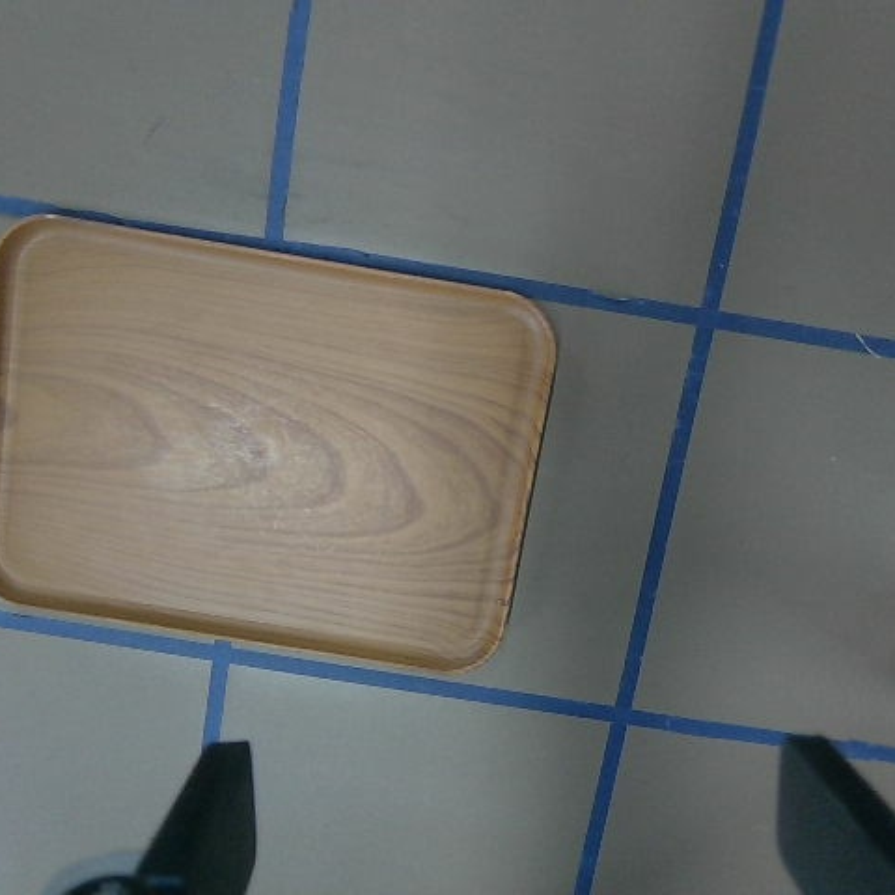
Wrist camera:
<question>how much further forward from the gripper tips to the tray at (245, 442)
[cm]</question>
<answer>Around 33.6 cm forward.</answer>
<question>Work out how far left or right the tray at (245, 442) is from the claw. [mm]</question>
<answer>125 mm to the left, roughly.</answer>
